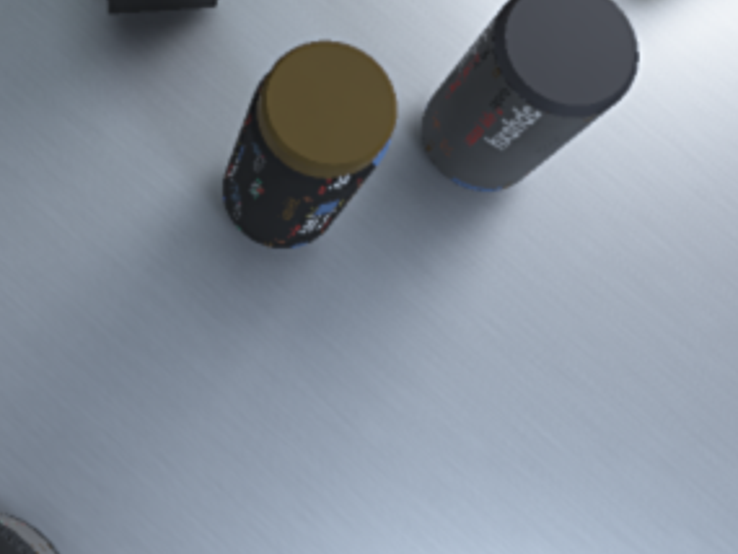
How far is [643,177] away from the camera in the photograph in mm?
643

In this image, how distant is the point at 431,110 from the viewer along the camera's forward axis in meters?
0.599

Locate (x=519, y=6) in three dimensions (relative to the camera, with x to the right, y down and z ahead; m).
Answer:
(0.065, -0.119, 0.509)

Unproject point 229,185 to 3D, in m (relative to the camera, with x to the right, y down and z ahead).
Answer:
(-0.069, -0.045, 0.553)

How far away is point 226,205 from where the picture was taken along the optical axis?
0.574m

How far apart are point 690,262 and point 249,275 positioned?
0.236m

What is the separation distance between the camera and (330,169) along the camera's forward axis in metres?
0.461

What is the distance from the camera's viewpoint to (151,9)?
1.952ft

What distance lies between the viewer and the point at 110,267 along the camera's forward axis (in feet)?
1.852

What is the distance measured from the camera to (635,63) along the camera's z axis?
0.518 m

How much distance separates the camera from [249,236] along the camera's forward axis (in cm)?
57.6

